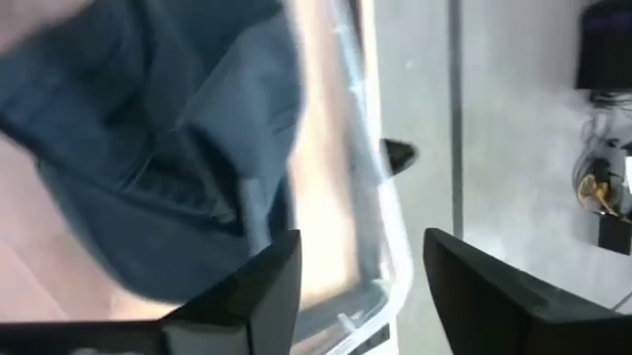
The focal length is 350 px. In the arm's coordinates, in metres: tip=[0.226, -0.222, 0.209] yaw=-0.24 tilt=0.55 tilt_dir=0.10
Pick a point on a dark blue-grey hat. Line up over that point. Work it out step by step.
Dark blue-grey hat: at (138, 138)
Going straight down, the gripper lands at: (221, 169)
Error right in the image ≈ -0.061 m
Error up in the image ≈ 0.029 m
Image right, in the arm's axes = (cos(yaw), sin(yaw)) = (cos(-0.24), sin(-0.24)) = (0.971, -0.238)
Image up, in the arm's axes = (-sin(yaw), cos(yaw)) = (0.238, 0.971)
Move = error right × image right + error up × image up = -0.061 × (0.971, -0.238) + 0.029 × (0.238, 0.971) = (-0.052, 0.043) m
Target = tip + move = (0.226, -0.222) + (-0.052, 0.043) = (0.174, -0.179) m
Length of the move = √((-0.052)² + 0.043²) = 0.067 m
Lined up before moving (within 0.02 m)? 0.067 ≥ 0.02, so no
